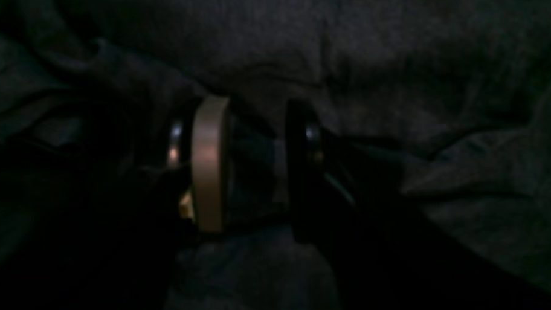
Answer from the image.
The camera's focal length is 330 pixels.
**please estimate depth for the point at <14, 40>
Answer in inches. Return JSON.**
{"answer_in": 5.6}

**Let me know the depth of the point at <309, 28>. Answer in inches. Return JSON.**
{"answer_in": 5.2}

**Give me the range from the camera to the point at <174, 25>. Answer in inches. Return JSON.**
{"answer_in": 5.5}

